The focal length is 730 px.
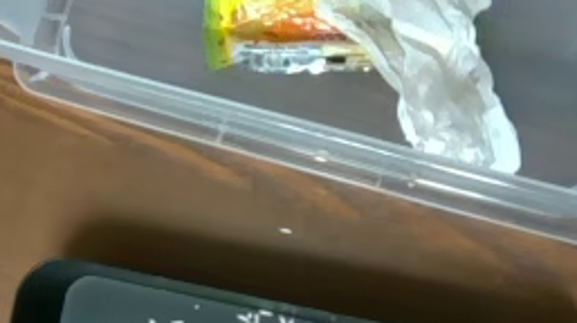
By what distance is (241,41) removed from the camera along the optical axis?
0.367 m

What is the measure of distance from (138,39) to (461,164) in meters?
0.183

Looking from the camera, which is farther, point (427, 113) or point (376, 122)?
point (376, 122)

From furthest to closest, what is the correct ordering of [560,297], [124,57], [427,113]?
[124,57]
[560,297]
[427,113]

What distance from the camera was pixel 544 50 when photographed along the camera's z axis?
14.94 inches

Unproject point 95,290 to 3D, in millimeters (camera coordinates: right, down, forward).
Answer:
(-102, 68, 376)

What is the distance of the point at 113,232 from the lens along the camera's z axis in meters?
0.385

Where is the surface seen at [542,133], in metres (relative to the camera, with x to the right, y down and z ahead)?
(0.123, -0.013, 0.374)

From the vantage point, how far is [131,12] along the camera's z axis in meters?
0.398

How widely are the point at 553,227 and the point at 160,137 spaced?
0.203m

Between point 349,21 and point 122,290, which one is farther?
point 122,290

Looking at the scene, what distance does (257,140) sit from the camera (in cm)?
38.7

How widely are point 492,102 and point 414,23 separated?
0.055 meters

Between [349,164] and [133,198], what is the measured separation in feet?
0.379

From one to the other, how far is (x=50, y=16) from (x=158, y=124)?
8.3 cm

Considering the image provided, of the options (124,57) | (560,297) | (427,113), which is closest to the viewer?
(427,113)

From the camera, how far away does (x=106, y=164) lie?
391mm

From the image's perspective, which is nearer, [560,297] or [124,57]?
[560,297]

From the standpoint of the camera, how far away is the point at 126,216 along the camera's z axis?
0.385 metres

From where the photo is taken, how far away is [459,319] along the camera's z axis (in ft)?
1.197

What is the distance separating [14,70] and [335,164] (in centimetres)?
18.8

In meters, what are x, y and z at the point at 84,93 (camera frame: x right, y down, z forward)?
(-0.114, -0.038, 0.396)

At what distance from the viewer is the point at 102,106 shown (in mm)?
394
